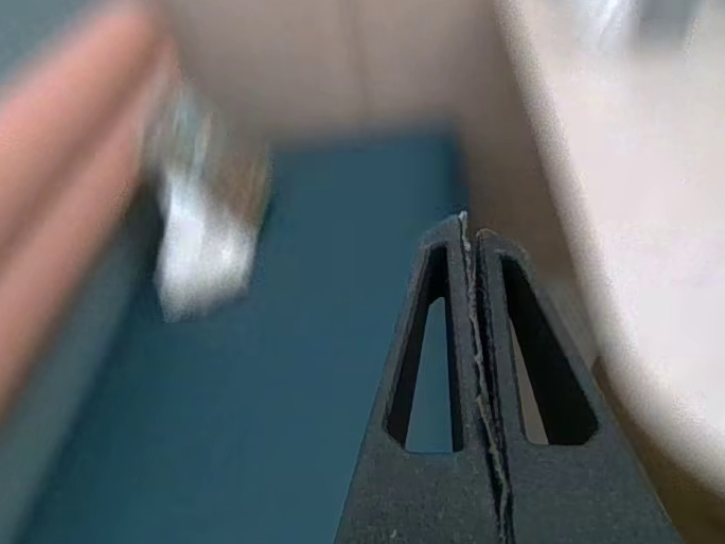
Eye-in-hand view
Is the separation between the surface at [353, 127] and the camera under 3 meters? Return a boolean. True
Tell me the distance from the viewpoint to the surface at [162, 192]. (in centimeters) 111.8 centimeters.
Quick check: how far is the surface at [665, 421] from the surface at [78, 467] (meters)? 0.684 meters.
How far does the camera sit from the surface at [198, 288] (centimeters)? 103.3 centimeters.
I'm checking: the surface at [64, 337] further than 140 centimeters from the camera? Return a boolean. False
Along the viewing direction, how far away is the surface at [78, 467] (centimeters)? 81.9 centimeters.
